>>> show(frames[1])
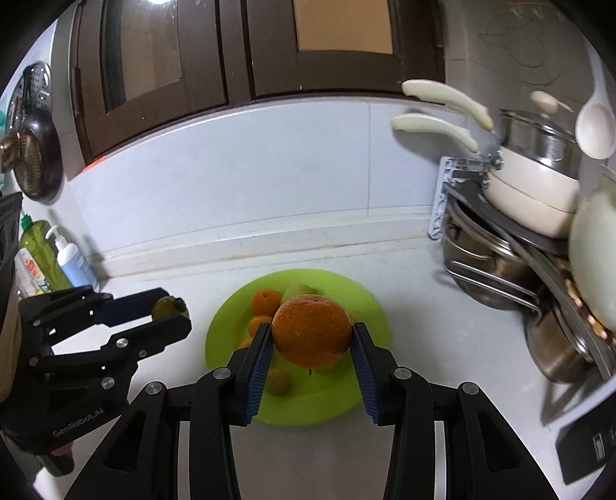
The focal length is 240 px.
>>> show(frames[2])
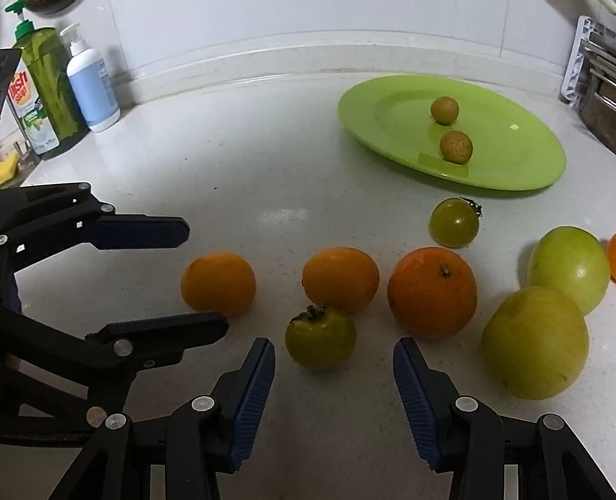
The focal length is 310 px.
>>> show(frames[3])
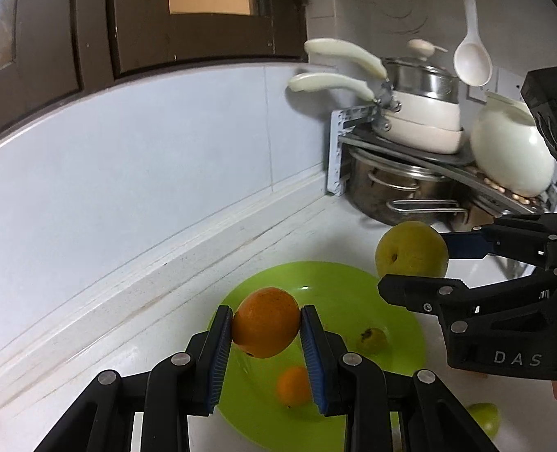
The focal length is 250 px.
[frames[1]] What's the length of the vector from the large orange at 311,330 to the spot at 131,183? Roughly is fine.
0.42 m
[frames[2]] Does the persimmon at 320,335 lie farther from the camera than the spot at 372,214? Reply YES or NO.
NO
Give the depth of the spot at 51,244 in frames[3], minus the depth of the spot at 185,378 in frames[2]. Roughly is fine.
0.04 m
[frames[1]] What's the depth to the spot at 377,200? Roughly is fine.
0.39 m
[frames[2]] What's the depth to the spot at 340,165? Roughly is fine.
0.23 m
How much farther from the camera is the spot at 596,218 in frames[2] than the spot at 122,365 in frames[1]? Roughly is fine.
0.09 m
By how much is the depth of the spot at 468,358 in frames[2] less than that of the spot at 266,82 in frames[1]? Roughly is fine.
0.17 m
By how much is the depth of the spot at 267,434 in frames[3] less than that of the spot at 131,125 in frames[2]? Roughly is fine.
0.22 m
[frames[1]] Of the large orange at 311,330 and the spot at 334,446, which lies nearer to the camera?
the large orange at 311,330
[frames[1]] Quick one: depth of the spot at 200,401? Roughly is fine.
0.06 m
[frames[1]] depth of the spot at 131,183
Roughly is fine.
0.31 m
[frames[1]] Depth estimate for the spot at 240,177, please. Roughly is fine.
0.34 m
